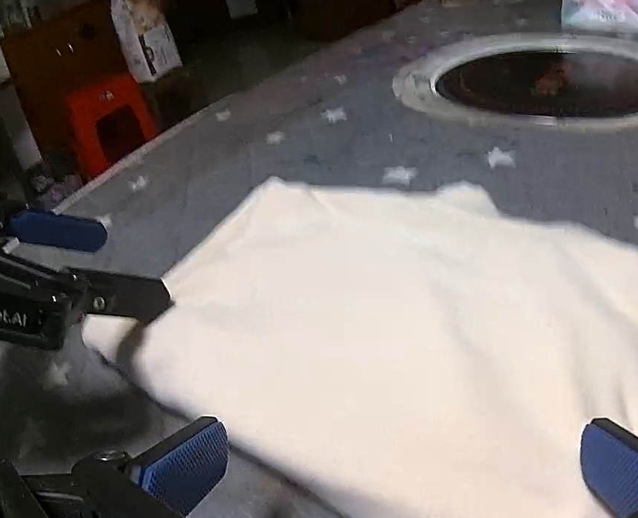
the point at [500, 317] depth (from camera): 20 centimetres
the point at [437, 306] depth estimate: 21 centimetres
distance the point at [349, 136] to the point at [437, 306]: 25 centimetres
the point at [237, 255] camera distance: 28 centimetres
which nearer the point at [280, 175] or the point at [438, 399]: the point at [438, 399]
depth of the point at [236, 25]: 483 centimetres
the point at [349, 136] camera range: 43 centimetres
